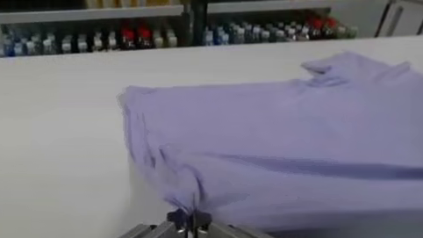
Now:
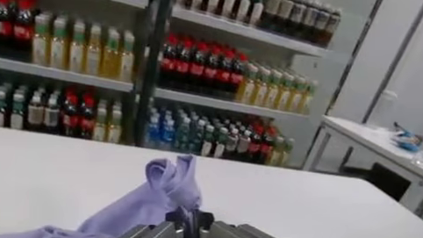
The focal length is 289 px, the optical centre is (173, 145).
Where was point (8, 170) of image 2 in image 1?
[140, 78]
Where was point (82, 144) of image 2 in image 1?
[180, 52]
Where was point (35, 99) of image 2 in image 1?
[97, 43]
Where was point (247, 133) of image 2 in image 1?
[305, 30]
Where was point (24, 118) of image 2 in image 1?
hidden
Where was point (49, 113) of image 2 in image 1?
hidden
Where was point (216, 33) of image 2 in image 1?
out of view
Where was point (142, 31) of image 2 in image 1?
out of view
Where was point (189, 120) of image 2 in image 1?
[242, 31]
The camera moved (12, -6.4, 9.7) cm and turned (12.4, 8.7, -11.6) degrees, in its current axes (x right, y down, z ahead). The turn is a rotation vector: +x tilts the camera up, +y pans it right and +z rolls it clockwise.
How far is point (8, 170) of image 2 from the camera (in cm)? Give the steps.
Same point in image 1: (140, 78)
Lens distortion: small
Corrected for the turn = (140, 78) rotated by (-12.4, -8.7, 11.6) degrees = (104, 131)
Shift in x = 104 - 8 = 96 px
Pixels from centre = 104 - 173 = -69 px
Depth = (focal length * move right - pixels from centre * move ahead) / shift = (289 * 12 - (-69) * 9.7) / 96 = (3468 - (-669.3)) / 96 = 4137.3 / 96 = 43.1 cm
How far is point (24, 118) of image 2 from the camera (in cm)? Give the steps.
Same point in image 1: hidden, so can't triangulate
Depth by eye ~ 127.5 cm
